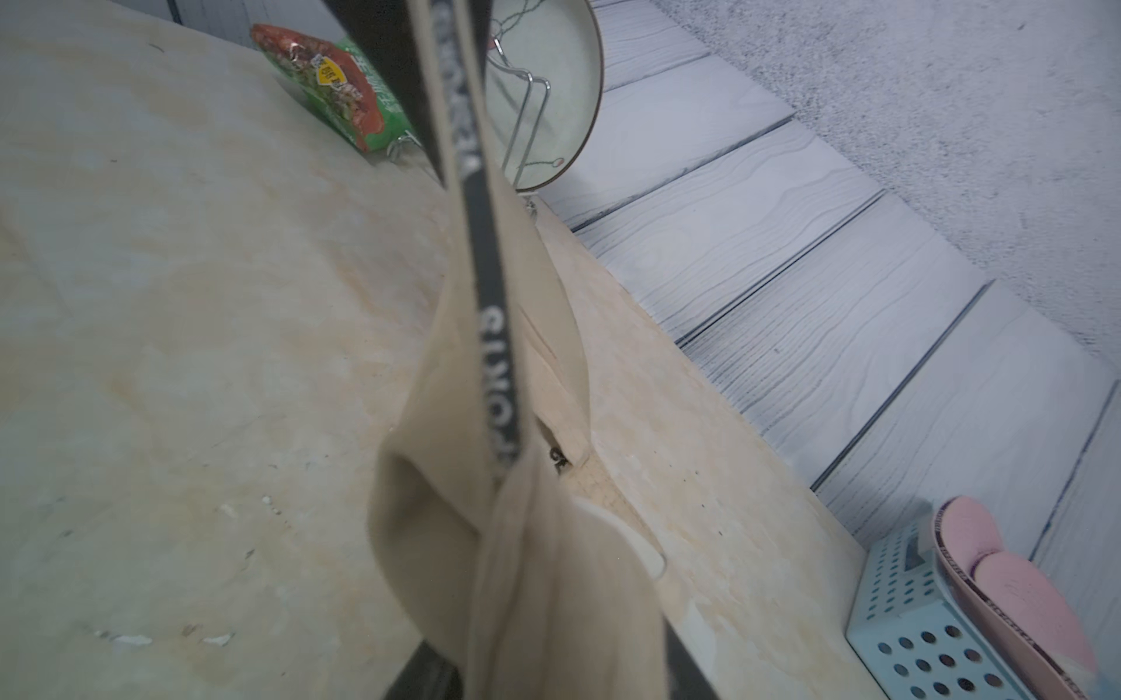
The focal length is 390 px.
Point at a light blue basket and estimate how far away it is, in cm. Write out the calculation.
Position in the image: (924, 652)
Endpoints: (870, 670), (965, 615)
Size in the image = √((965 − 870)² + (670 − 615)²) = 110 px
Physical size ≈ 7.6 cm
Distance = focal length × physical size / size in the image = 390 × 7.6 / 110 = 26.9 cm
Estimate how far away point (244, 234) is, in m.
0.232
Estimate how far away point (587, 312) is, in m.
0.410
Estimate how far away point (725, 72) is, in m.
0.442
